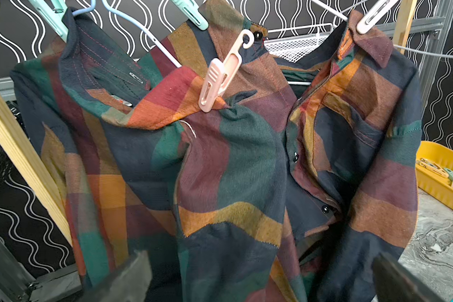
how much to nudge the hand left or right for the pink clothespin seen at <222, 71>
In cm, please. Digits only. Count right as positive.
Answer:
-2.9
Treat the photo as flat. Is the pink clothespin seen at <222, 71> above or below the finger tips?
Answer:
above
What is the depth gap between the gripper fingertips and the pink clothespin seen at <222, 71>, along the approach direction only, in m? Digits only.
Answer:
0.115
